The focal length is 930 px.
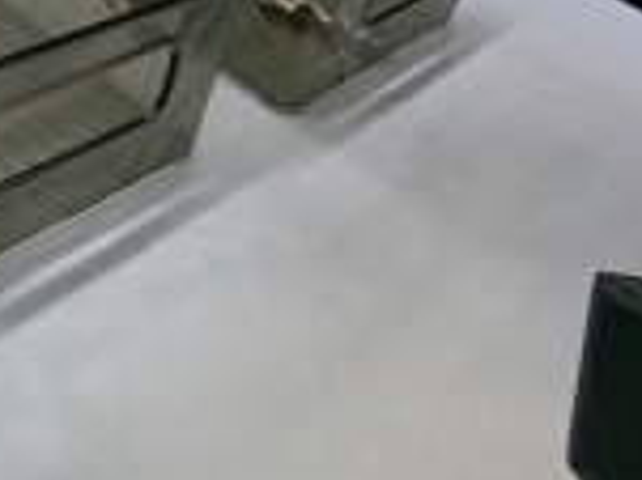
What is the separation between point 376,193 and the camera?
36.0 centimetres

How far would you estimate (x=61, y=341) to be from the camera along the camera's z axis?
10.13 inches

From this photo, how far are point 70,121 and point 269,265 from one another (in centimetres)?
9.1

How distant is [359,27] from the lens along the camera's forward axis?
0.379m

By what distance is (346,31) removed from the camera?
1.215ft

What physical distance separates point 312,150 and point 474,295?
0.274 ft

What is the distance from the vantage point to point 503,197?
0.386m

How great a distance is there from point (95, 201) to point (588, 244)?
194mm

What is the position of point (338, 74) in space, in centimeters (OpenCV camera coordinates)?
(0.5, -6.9, 39.1)

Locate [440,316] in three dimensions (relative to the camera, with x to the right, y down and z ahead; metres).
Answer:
(0.038, 0.026, 0.321)

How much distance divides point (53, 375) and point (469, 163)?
210 mm

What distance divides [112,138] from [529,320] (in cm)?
15.7

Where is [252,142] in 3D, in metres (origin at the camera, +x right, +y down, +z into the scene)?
(-0.028, -0.038, 0.358)

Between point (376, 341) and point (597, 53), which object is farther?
point (597, 53)

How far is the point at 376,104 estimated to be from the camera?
406 millimetres

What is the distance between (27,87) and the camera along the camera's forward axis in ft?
0.752

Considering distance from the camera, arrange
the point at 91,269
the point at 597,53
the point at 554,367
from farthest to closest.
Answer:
the point at 597,53, the point at 554,367, the point at 91,269

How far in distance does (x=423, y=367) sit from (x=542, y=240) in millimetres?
98

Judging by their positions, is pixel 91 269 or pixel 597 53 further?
pixel 597 53

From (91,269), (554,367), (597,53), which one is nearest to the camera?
(91,269)

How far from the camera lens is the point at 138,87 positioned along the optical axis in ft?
1.129

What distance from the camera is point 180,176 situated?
32.9 centimetres
